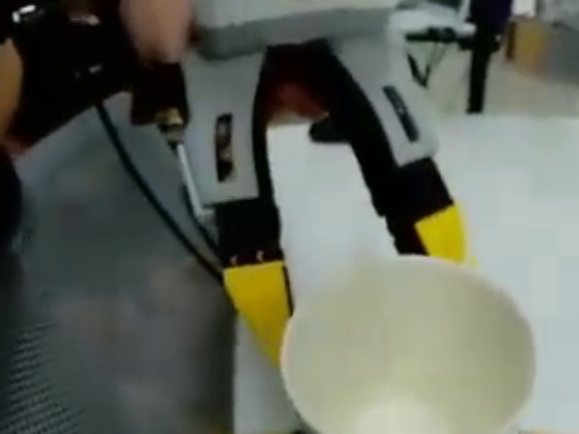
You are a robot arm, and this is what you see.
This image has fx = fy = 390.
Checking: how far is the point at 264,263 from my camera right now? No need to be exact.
Roughly 13 cm from the viewpoint.
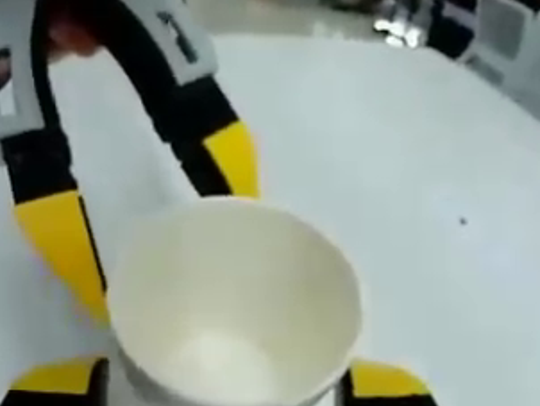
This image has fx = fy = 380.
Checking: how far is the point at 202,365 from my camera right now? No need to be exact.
Roughly 13 cm from the viewpoint.
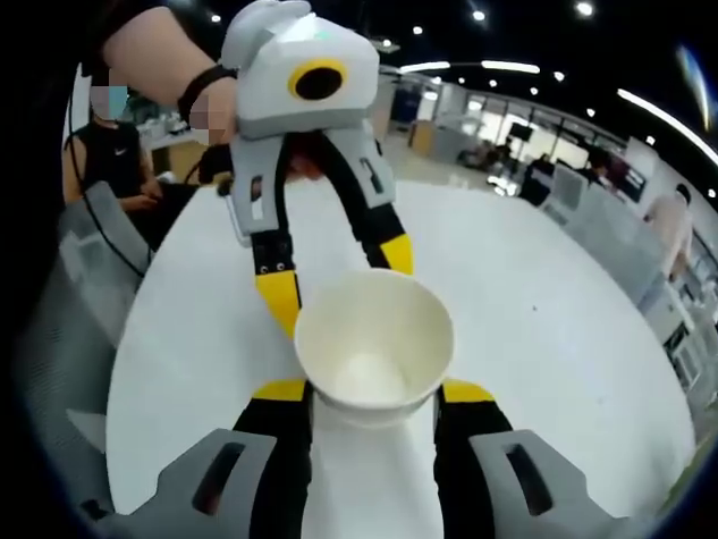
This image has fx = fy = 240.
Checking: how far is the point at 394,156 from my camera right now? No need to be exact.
Roughly 409 cm from the viewpoint.
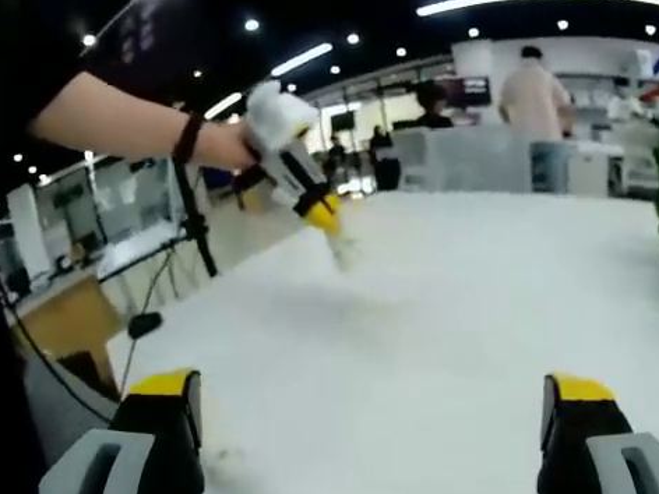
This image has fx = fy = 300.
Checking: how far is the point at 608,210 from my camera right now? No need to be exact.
Roughly 59 cm from the viewpoint.
